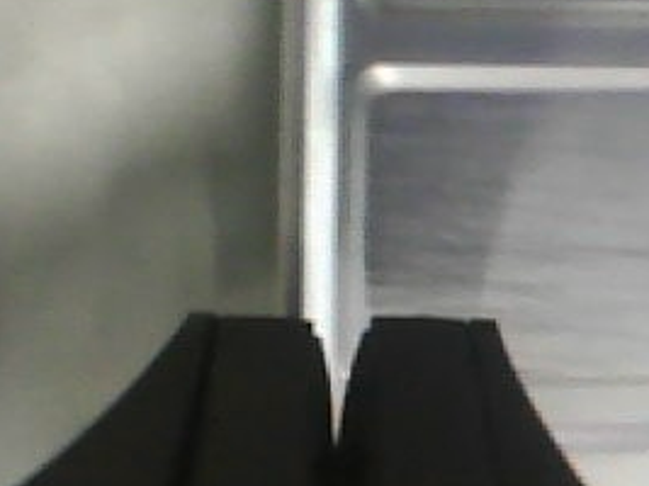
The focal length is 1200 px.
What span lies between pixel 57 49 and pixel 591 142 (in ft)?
0.212

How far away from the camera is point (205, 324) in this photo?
0.111m

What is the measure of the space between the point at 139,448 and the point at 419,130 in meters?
0.064

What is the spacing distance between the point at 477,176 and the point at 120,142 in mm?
43

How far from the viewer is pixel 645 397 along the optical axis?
155mm

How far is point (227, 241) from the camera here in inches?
5.86

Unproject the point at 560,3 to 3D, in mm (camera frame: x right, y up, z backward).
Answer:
(27, 28, -138)

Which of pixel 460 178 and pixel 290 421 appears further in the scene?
pixel 460 178

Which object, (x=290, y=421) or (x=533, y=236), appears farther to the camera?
(x=533, y=236)

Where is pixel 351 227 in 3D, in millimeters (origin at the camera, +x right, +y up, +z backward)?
(3, 2, -142)

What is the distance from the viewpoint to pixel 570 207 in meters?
0.146

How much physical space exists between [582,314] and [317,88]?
1.75 inches

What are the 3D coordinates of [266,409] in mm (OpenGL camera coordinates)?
(-5, -13, -98)

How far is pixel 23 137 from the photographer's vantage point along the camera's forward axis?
14.4 cm

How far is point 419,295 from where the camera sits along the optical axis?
0.147 m

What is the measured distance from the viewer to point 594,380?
15.4 cm

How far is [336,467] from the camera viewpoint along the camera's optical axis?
0.102 m

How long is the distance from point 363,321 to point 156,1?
0.149 ft

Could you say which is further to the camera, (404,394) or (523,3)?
(523,3)

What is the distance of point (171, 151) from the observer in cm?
14.5
